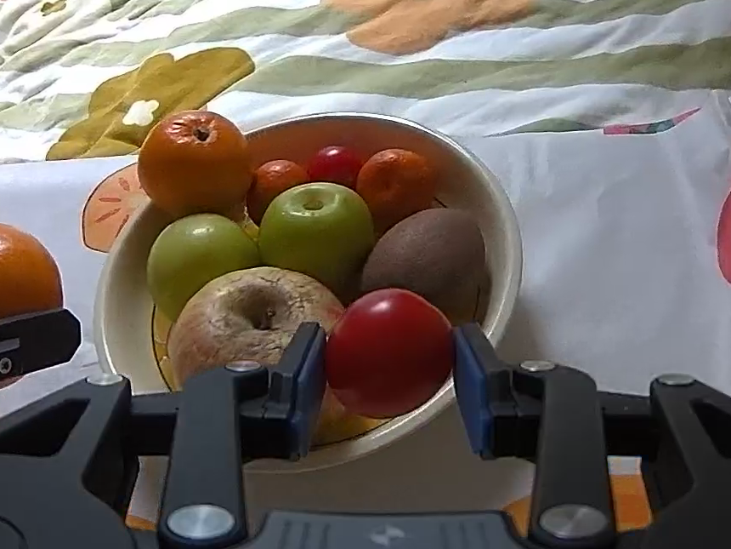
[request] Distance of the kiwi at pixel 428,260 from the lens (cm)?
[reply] Estimated at 26.6 centimeters.
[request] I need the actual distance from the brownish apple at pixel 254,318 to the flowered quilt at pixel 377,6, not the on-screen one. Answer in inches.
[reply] Looks like 27.0 inches.
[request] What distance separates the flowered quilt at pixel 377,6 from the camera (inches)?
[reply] It's roughly 33.2 inches from the lens.
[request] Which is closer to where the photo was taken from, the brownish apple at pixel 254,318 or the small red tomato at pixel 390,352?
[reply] Should be the small red tomato.
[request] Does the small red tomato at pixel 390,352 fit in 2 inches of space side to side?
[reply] Yes.
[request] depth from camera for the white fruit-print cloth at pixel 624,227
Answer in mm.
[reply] The camera is 306 millimeters from the white fruit-print cloth at pixel 624,227.
